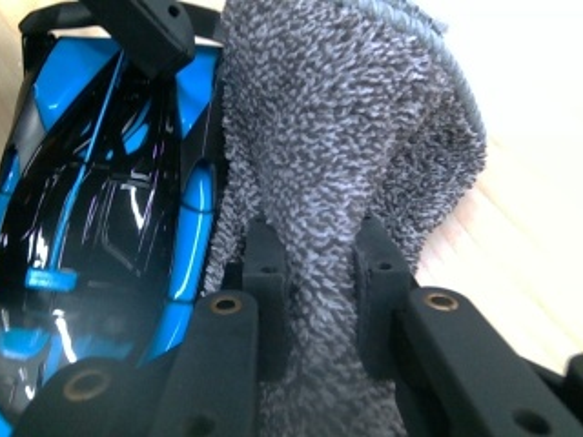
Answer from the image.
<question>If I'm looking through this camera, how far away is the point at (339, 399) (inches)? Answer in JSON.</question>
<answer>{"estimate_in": 2.7}</answer>
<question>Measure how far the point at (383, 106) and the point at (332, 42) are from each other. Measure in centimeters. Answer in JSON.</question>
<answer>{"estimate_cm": 1.5}</answer>
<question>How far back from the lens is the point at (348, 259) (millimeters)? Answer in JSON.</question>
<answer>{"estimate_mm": 74}</answer>
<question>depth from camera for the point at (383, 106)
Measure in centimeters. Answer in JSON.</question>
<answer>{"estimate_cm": 7.3}</answer>
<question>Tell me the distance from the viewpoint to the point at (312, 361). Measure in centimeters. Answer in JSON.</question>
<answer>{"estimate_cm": 7.0}</answer>
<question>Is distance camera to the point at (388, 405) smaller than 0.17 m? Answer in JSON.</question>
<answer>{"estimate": true}</answer>
